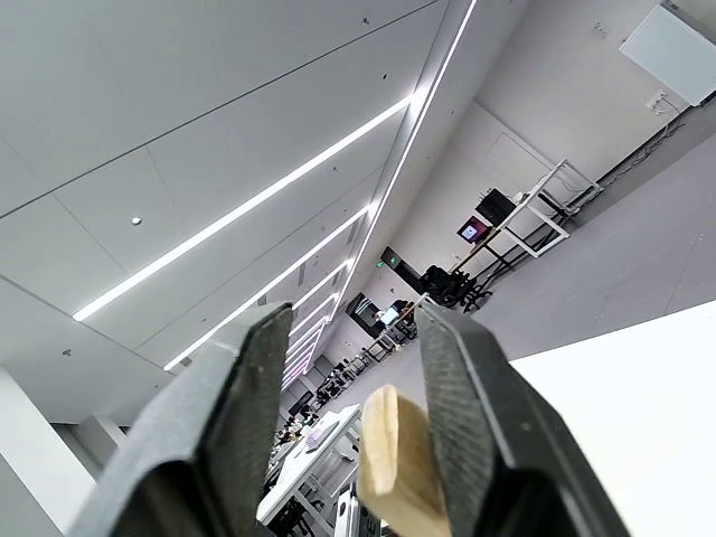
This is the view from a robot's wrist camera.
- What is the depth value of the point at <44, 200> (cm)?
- 184.8 centimeters from the camera.
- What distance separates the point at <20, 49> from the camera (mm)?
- 1319 millimeters or so.
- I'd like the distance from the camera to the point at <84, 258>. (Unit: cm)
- Around 231.1 centimeters.
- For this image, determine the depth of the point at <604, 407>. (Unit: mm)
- The point at <604, 407> sits about 398 millimeters away.
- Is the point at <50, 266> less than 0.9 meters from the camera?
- No.
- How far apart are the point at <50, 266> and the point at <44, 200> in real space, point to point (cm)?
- That's roughly 53.2 centimeters.
